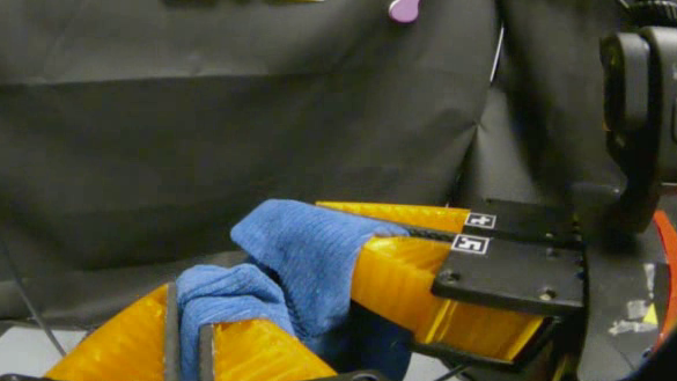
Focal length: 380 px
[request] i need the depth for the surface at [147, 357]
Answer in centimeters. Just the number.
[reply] 8.5
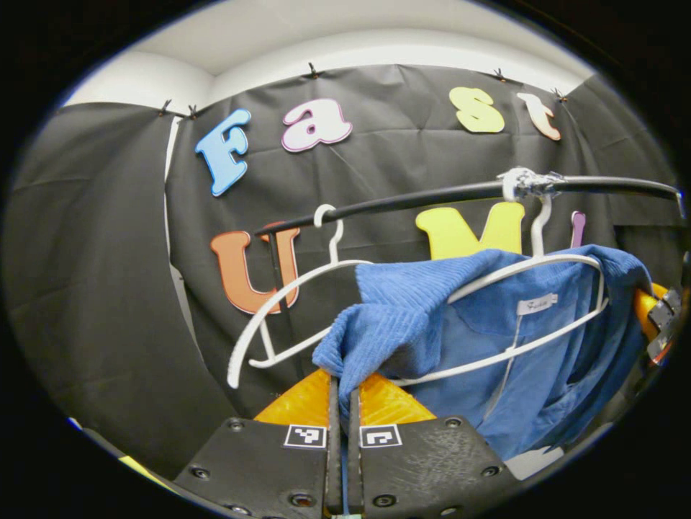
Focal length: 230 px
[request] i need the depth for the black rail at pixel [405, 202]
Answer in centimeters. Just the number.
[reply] 21.9
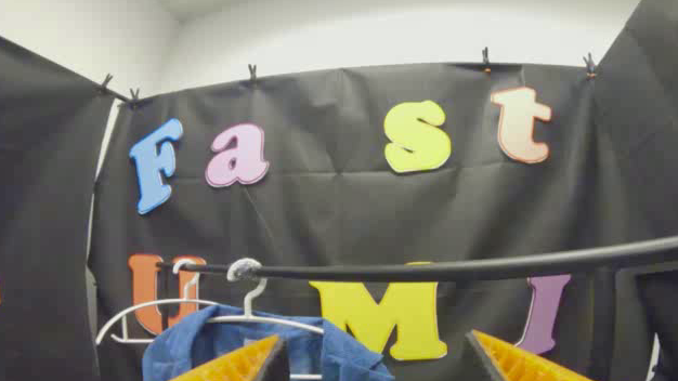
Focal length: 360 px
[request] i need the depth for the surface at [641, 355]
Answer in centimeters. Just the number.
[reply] 59.0
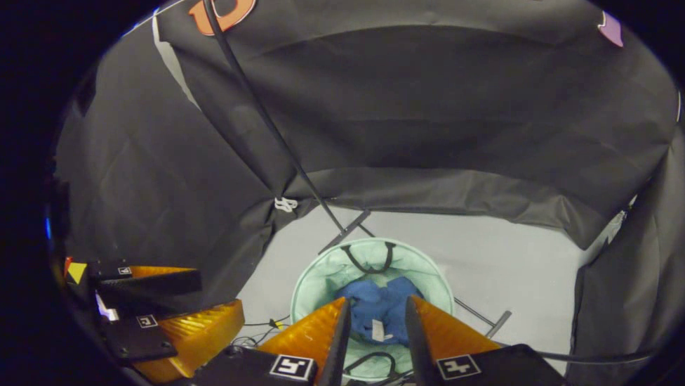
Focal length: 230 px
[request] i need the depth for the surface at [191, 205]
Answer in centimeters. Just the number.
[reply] 85.6
